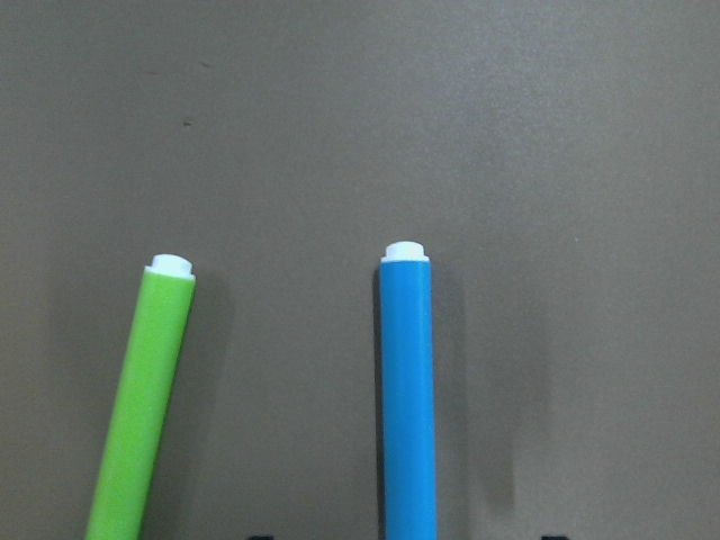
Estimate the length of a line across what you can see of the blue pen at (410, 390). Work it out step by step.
Actual span: about 1.6 cm
Endpoints: (380, 391), (433, 390)
Span in the image = sqrt((433 - 380)^2 + (391 - 390)^2) = 53 px
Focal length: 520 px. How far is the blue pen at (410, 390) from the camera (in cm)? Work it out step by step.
Distance from the camera = focal length * actual span / span in the image = 520 * 1.6 / 53 = 15.7 cm
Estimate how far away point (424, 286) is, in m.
0.160
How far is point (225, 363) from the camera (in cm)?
17.0
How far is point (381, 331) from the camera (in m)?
0.163
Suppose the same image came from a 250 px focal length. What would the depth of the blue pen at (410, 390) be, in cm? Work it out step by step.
Distance from the camera = focal length * actual span / span in the image = 250 * 1.6 / 53 = 7.5 cm
